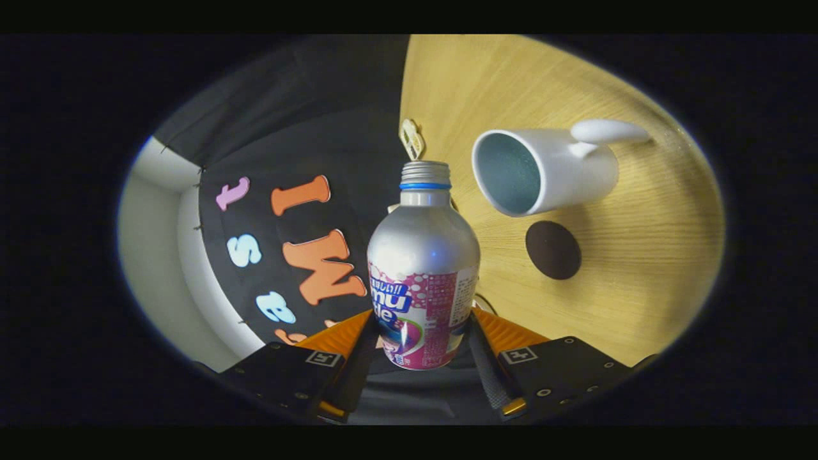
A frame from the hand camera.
Input: Which side of the frame should the arm head for if it wants to avoid the cup: right or left?
Output: left
Input: Would the cup be cut away before the middle if you cropped the photo bit by bit from its right side?
Output: yes
